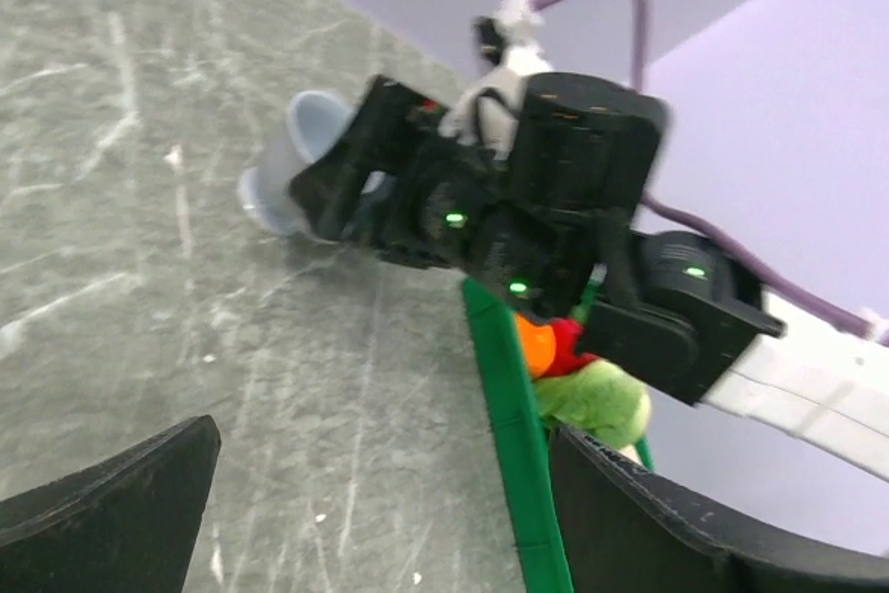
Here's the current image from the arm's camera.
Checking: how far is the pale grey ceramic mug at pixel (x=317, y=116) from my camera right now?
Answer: Maybe 45.4 centimeters.
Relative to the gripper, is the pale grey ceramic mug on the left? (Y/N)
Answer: Y.
